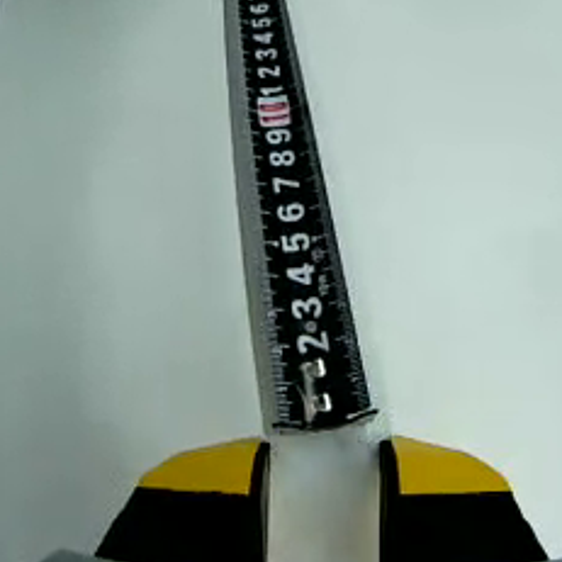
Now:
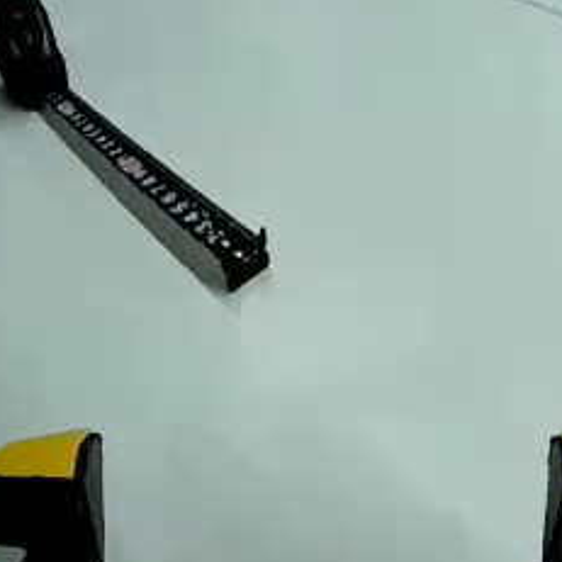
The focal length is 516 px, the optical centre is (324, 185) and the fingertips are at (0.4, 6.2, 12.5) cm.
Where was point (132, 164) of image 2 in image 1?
[276, 105]
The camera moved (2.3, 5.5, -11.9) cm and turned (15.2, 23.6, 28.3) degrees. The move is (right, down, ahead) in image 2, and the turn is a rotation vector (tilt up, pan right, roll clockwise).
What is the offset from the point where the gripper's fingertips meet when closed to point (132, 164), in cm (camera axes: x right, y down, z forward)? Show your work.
Same point in image 1: (276, 105)
Lens distortion: small
With the camera's turn undone = (276, 105) rotated by (-15.2, -23.6, -28.3) degrees = (44, 333)
Parallax in y = 333 - 164 = 169 px
Pixels from centre = 333 - 185 = 148 px
Depth = (focal length * move down - pixels from centre * move ahead) / parallax = (516 * 5.5 - 148 * (-11.9)) / 169 = (2838 - (-1761.2)) / 169 = 4599.2 / 169 = 27.2 cm
Right of the camera: about -10.6 cm
Down from the camera: about -1.2 cm
Offset = (right, down, depth) - fingertips = (-10.6, -1.2, 27.2) - (0.4, 6.2, 12.5) = (-11.0, -7.4, 14.7) cm
Between the fingers? no
